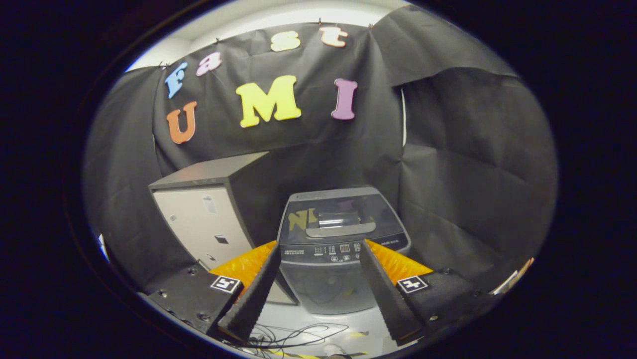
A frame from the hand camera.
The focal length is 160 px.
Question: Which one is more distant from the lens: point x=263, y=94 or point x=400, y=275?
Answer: Point x=263, y=94 is deeper.

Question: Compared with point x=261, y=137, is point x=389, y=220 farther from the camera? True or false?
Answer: false

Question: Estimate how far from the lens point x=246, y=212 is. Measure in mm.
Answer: 373 mm, roughly.

